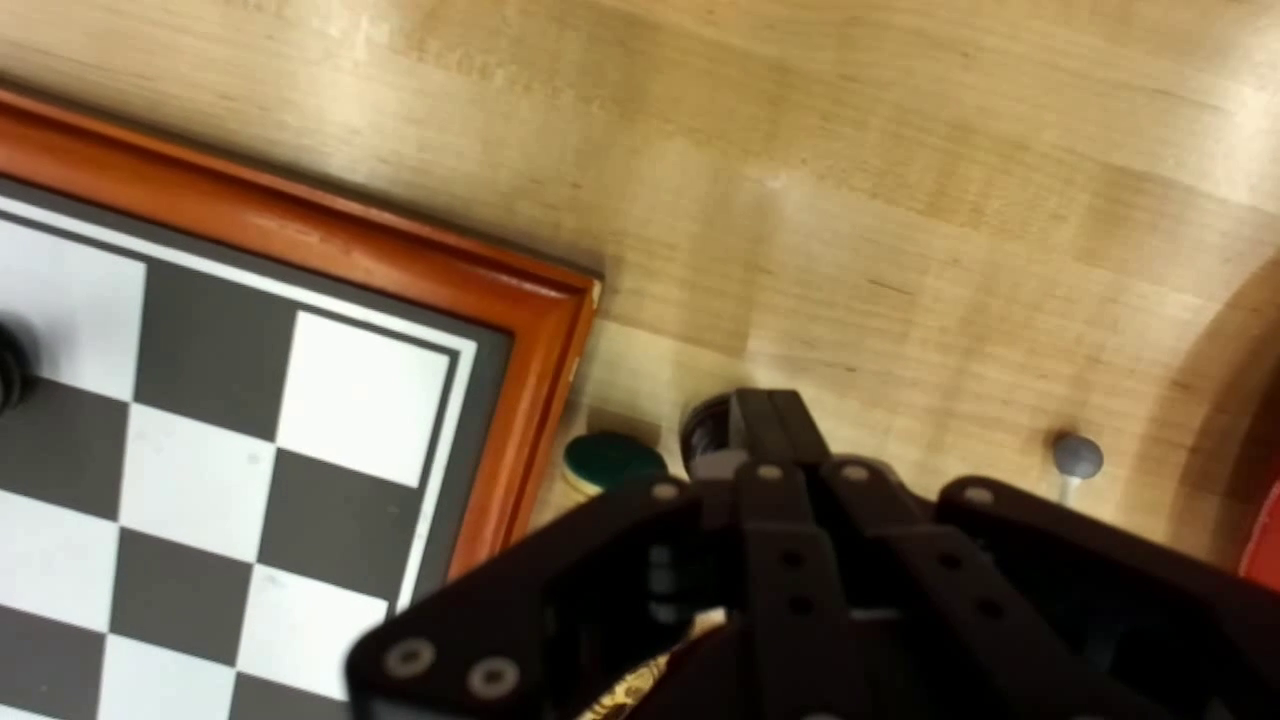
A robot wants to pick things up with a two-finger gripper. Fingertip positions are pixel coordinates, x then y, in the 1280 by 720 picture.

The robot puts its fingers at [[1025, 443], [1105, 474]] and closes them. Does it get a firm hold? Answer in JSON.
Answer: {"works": true}

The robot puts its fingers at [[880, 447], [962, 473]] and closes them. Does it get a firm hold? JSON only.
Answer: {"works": false, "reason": "misses"}

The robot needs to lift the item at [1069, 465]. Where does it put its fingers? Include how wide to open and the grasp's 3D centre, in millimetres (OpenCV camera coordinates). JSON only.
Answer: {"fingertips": [[1014, 444], [1114, 473]], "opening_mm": 31, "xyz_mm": [122, 28, 212]}

